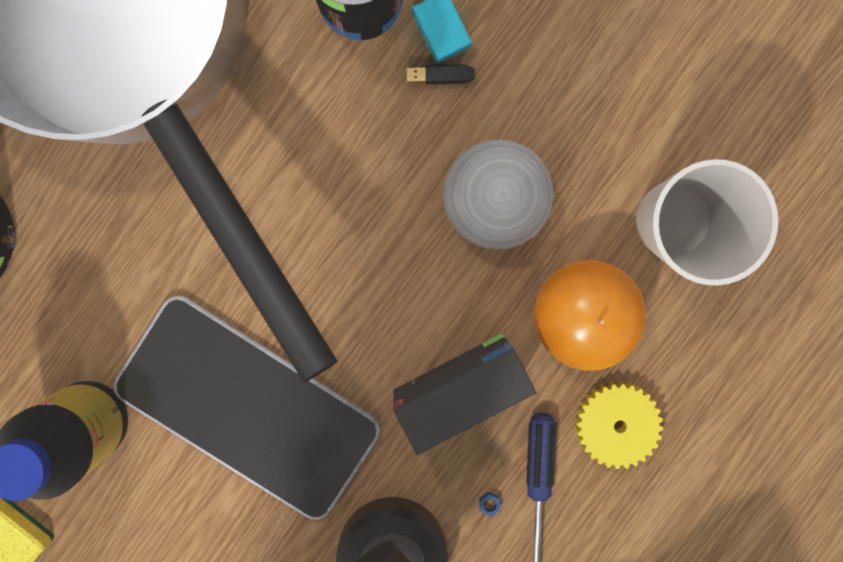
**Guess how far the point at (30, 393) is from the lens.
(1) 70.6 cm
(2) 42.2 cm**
(1)

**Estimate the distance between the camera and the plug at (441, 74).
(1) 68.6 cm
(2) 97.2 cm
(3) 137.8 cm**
(1)

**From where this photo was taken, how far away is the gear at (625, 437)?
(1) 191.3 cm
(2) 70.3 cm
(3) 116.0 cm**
(2)

